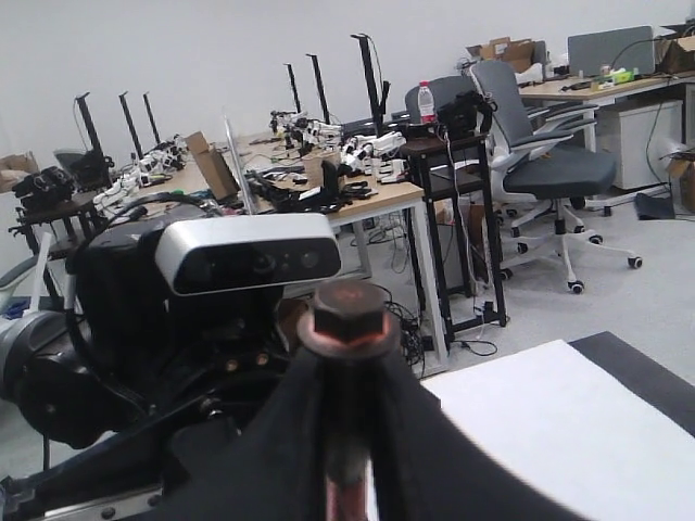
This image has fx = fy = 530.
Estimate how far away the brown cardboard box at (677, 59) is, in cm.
287.5
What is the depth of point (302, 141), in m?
3.118
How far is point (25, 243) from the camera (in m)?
2.393
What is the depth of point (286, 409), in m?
0.087
